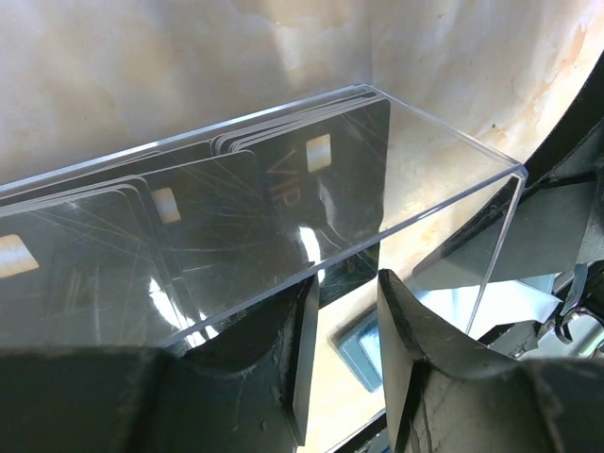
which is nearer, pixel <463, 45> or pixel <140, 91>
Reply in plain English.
It's pixel <140, 91>.
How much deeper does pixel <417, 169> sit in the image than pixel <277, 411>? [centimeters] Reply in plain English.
4.5 centimeters behind.
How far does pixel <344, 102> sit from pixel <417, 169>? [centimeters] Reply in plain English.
Straight line: 3.3 centimeters.
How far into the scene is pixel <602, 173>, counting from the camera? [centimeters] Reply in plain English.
It's roughly 11.6 centimeters from the lens.
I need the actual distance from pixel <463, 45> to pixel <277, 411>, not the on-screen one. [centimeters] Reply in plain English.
Approximately 14.1 centimeters.
